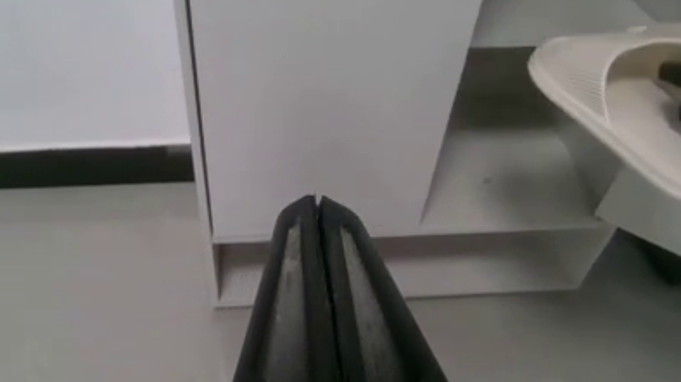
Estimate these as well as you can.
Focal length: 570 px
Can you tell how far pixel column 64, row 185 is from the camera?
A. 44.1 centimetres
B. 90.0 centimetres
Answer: B
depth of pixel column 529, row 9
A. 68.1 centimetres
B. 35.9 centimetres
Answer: A
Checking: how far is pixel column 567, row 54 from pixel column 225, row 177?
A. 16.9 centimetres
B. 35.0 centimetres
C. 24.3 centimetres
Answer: B
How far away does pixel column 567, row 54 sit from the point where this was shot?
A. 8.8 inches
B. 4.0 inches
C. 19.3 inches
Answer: C
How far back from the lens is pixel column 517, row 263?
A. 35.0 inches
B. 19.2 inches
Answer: A
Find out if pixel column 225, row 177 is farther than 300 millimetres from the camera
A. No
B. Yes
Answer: B
